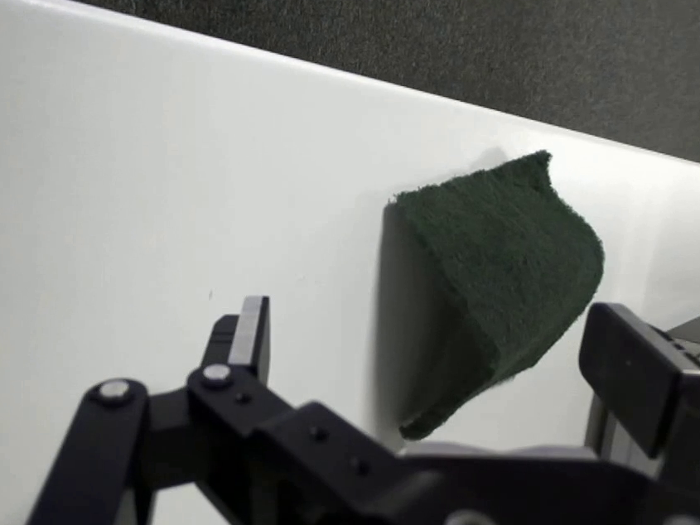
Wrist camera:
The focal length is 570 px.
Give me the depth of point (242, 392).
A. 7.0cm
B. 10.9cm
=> B
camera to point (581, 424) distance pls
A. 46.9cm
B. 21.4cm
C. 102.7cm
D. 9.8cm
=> A
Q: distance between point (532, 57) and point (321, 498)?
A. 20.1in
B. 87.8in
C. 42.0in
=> B
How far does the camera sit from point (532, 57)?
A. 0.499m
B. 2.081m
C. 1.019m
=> B
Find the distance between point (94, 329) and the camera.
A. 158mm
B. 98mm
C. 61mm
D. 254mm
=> A
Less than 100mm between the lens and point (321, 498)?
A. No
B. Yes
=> B
